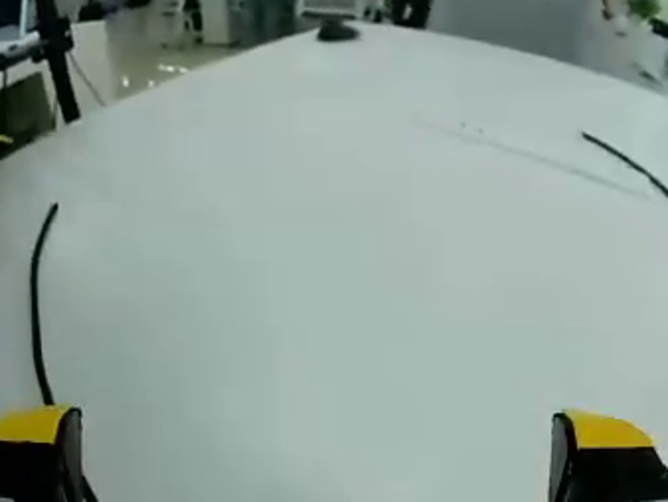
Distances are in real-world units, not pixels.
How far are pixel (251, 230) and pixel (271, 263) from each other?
44 mm.
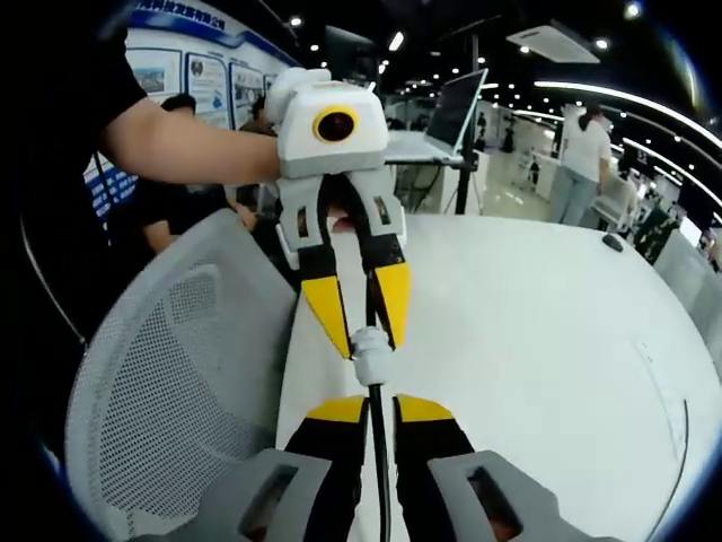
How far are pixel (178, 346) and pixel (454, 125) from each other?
668 mm.
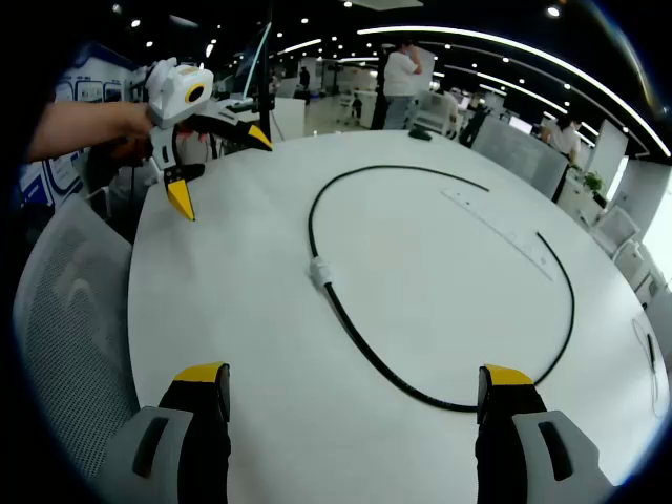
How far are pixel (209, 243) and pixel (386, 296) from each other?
239 mm.
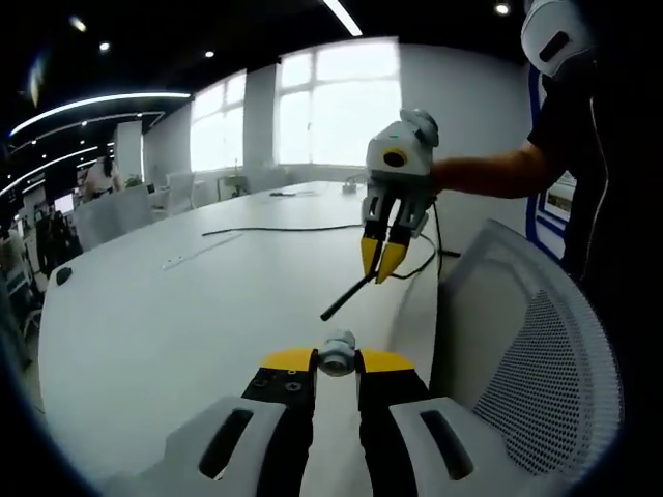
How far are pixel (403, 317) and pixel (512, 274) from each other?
177 mm.
